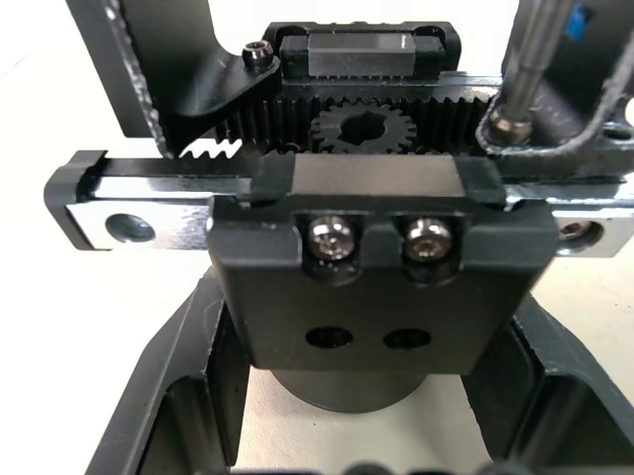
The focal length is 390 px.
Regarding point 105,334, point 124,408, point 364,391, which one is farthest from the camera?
point 105,334

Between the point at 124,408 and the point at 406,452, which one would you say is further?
the point at 406,452

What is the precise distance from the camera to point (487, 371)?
2.76 inches

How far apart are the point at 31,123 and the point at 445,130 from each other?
19.7 cm

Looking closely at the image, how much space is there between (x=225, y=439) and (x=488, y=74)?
0.077m

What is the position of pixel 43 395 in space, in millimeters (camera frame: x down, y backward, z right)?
(40, -96, -68)

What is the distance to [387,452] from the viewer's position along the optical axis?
3.35 inches

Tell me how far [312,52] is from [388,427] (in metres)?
0.080

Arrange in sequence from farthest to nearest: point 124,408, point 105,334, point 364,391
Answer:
1. point 105,334
2. point 364,391
3. point 124,408

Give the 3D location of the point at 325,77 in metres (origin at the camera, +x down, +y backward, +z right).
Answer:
(-0.027, -0.067, 0.002)

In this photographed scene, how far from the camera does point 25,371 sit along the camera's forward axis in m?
0.101

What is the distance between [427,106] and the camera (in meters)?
0.064

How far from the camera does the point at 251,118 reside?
6.4 centimetres

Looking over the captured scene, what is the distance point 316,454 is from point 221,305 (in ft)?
0.146

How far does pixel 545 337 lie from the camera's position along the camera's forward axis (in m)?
0.062

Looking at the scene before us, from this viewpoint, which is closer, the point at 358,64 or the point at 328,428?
the point at 358,64

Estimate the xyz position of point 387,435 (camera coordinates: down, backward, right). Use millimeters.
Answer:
(45, -87, 16)

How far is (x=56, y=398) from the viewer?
0.095m

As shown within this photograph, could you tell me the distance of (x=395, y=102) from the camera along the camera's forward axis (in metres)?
0.065

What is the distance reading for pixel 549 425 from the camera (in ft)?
0.198

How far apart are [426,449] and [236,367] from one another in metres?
0.048

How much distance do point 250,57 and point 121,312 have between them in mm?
84
